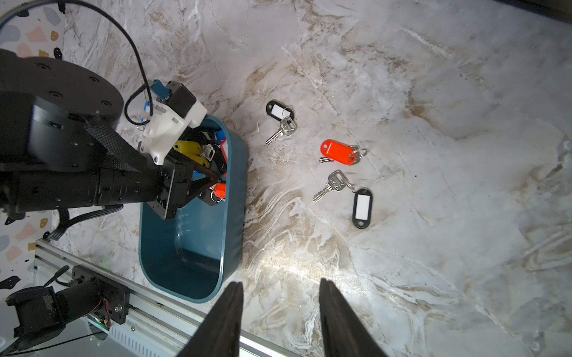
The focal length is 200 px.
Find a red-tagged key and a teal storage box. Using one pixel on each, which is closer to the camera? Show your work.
Red-tagged key: pixel (334, 150), depth ~ 27.1 cm
Teal storage box: pixel (189, 247), depth ~ 36.2 cm
Compare the depths: 27.1 < 36.2
Closer: red-tagged key
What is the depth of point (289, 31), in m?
0.30
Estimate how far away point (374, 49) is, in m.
0.26
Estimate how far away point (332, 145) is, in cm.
27.3
